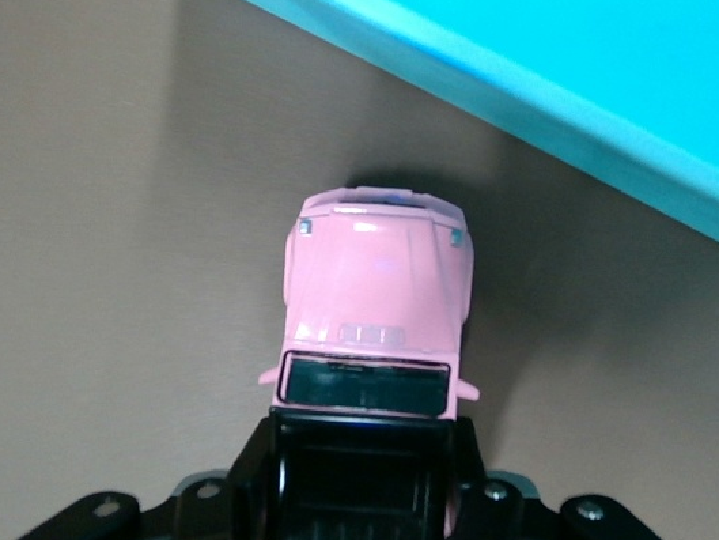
**Question:** Versus the turquoise bin located at <678, 42>, is the pink jeep toy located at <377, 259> further right or further left in the image?
[A] right [B] left
**Answer:** B

**Question:** width of the pink jeep toy less than 2.5in?
[A] Yes [B] No
**Answer:** A

**Question:** To get the turquoise bin located at <678, 42> onto the pink jeep toy, is the required image direction down or up?
[A] down [B] up
**Answer:** A

